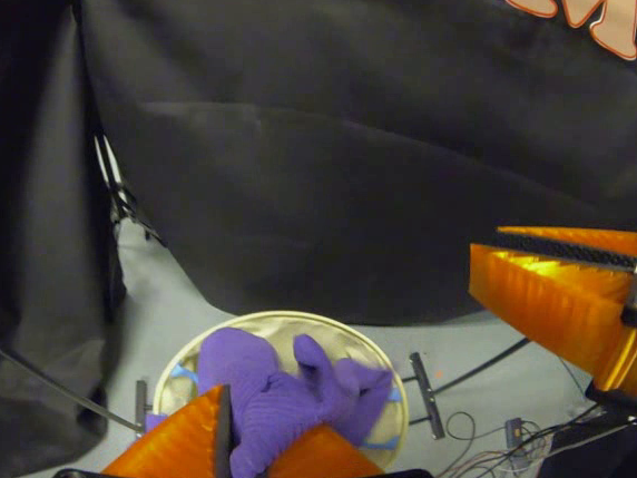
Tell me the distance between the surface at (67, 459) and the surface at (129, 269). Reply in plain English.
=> Around 60.0 cm.
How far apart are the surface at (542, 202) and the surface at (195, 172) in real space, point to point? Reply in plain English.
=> The distance is about 69.5 cm.
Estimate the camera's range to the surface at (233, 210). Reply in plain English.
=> Somewhere near 62.7 cm.
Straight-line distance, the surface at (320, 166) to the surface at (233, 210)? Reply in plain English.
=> 18.3 cm or so.
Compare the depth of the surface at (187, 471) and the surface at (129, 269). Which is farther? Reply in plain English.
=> My answer is the surface at (129, 269).
